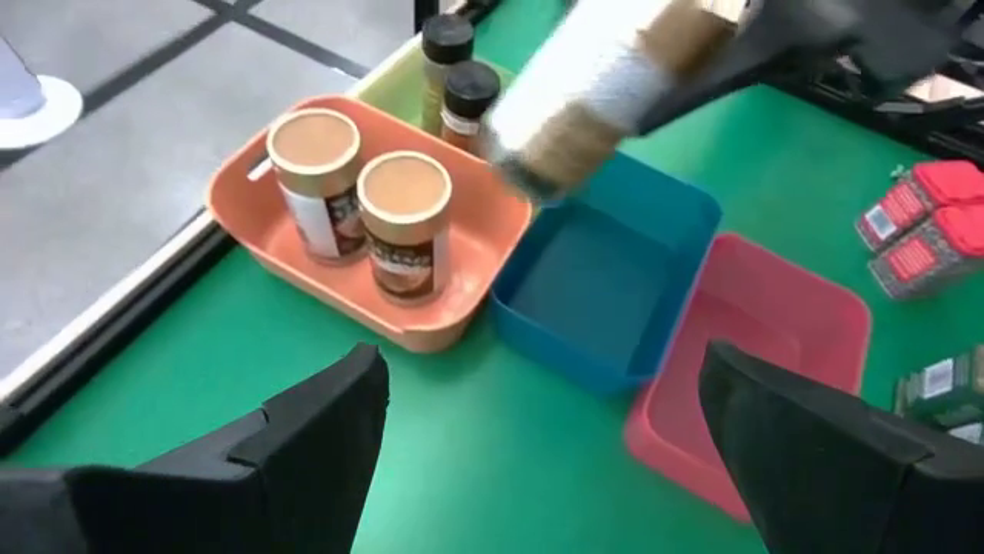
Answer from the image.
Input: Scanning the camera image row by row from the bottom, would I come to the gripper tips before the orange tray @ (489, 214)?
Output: Yes.
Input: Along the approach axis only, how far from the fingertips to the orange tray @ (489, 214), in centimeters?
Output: Approximately 30.9 centimeters.
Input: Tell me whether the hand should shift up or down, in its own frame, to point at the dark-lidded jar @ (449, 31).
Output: The gripper should go up.
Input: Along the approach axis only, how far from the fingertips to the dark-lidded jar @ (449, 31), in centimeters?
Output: Approximately 36.4 centimeters.
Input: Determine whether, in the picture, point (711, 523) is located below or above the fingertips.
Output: Point (711, 523) appears below the fingertips in the picture.
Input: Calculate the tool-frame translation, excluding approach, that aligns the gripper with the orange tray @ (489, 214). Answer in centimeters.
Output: Go 1.7 centimeters to the left and 3.2 centimeters down.
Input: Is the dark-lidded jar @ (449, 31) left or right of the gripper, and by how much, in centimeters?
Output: It comes to 5.1 centimeters to the left.
